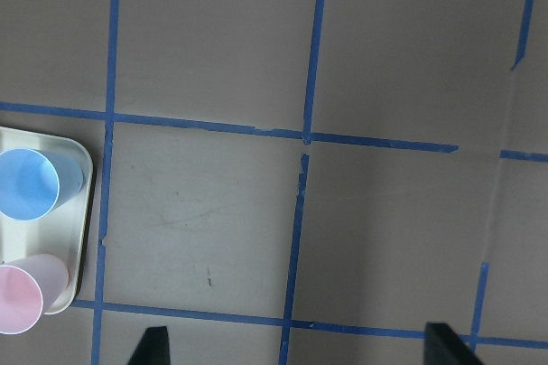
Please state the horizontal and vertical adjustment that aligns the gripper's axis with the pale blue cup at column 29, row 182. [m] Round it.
left by 0.29 m / up by 0.02 m
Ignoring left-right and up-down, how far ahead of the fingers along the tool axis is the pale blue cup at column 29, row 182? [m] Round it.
0.33 m
